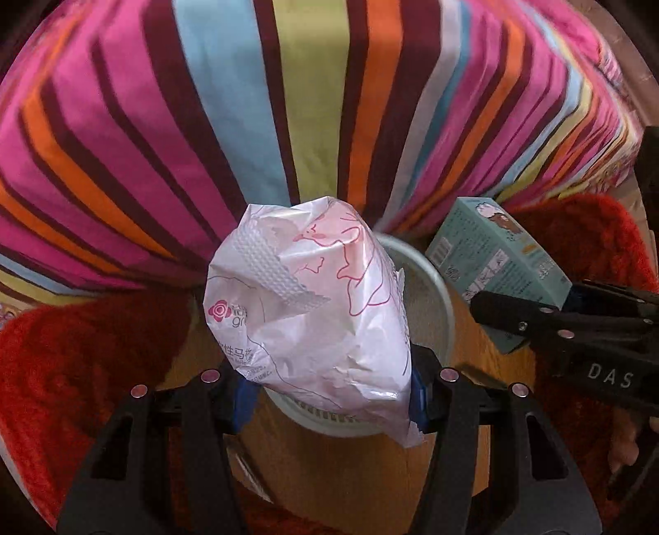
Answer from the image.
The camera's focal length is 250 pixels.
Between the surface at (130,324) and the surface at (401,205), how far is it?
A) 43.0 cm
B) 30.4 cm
B
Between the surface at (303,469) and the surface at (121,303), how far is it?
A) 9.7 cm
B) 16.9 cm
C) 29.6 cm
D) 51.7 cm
D
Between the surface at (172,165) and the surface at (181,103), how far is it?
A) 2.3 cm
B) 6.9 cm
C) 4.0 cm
C
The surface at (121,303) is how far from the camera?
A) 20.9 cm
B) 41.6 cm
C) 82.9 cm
A
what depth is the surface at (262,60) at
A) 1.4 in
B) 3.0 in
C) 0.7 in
B
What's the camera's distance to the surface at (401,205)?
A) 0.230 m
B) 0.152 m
A
